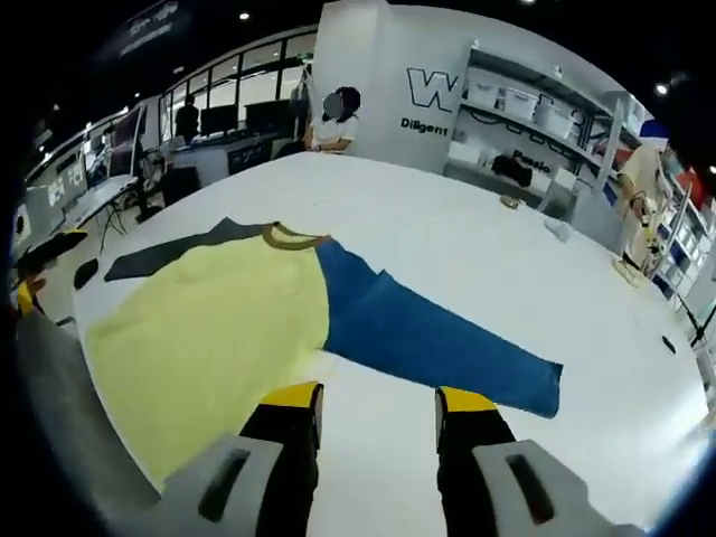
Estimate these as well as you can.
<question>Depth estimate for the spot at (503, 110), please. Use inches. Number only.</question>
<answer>52.8</answer>
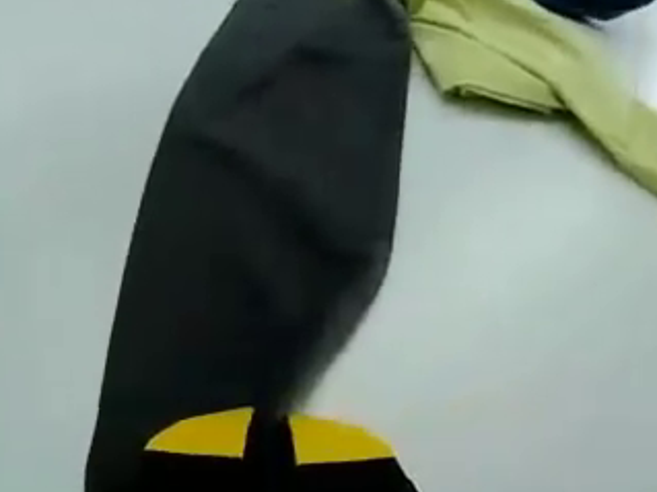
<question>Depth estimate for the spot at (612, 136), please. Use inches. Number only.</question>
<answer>8.1</answer>
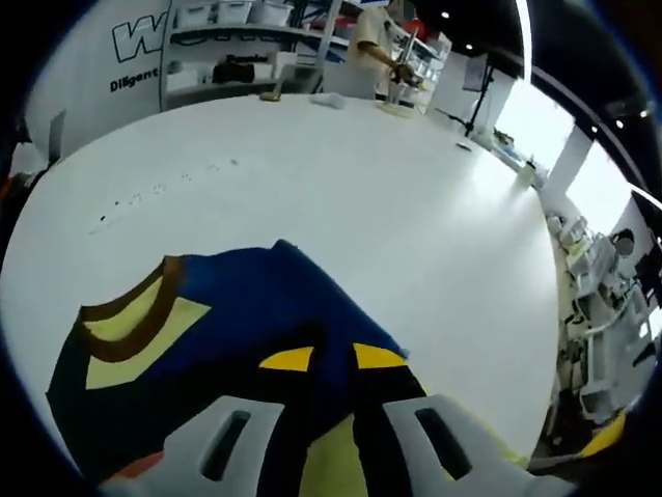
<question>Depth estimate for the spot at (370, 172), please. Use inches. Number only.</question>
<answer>14.5</answer>
